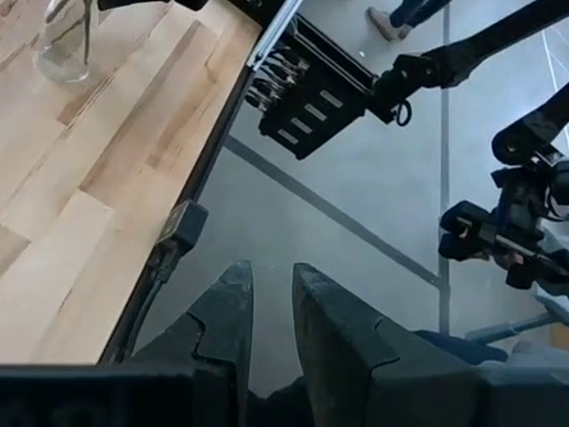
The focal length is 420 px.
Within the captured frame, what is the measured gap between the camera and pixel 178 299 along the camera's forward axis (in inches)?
51.20

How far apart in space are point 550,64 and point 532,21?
5.108 m

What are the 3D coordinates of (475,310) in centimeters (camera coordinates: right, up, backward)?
(99.1, -50.7, -228.2)

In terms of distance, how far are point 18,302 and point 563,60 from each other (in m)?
5.905

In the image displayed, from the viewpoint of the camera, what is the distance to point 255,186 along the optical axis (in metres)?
1.687

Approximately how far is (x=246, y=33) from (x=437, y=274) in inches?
73.40

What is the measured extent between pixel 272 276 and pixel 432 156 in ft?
5.191

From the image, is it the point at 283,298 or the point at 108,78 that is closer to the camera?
the point at 108,78

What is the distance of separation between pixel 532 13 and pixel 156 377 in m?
0.704

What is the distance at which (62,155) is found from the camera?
0.395 meters

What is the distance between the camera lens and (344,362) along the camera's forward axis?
0.069 metres

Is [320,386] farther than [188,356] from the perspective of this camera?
Yes

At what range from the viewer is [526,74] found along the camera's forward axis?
448.7cm

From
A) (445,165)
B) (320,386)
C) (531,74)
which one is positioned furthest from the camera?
(531,74)

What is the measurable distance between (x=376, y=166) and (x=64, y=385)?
2.304 m

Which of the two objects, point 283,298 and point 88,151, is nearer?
point 88,151

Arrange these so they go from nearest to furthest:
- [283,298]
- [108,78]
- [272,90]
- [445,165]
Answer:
1. [108,78]
2. [272,90]
3. [283,298]
4. [445,165]

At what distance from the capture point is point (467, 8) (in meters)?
4.052

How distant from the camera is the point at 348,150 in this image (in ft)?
7.136

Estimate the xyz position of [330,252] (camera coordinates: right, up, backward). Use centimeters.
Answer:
(19.0, -16.6, -179.7)

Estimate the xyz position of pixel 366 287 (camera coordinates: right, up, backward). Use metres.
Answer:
(0.349, -0.319, -1.846)

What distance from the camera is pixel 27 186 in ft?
1.193

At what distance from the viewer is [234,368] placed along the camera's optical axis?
0.061 metres
